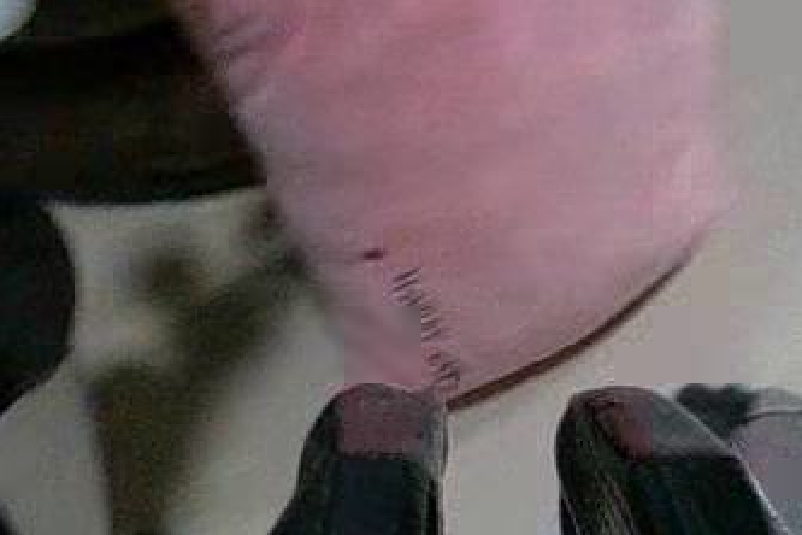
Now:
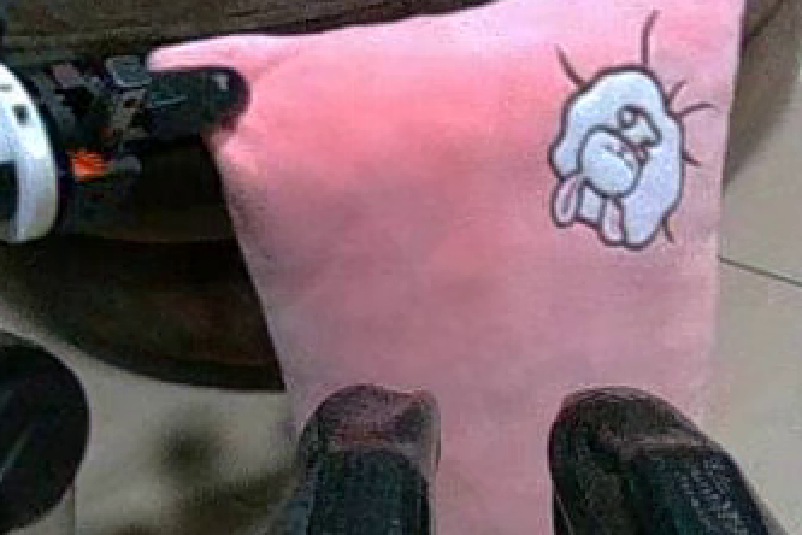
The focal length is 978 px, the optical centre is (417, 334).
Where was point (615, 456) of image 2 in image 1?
on the gripper
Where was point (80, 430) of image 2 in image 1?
[67, 274]
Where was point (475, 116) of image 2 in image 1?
out of view
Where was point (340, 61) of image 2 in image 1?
out of view
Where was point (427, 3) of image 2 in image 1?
out of view
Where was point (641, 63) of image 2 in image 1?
out of view
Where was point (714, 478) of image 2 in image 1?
on the gripper
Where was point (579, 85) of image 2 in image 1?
out of view
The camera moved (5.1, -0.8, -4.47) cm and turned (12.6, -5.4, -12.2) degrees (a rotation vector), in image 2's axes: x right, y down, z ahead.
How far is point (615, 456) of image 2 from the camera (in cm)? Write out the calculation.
Same point in image 1: it moves with the camera, so can't triangulate
Estimated depth ≈ 7.9 cm
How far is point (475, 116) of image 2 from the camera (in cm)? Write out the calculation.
Same point in image 1: out of view, so can't triangulate
Estimated depth ≈ 43.2 cm
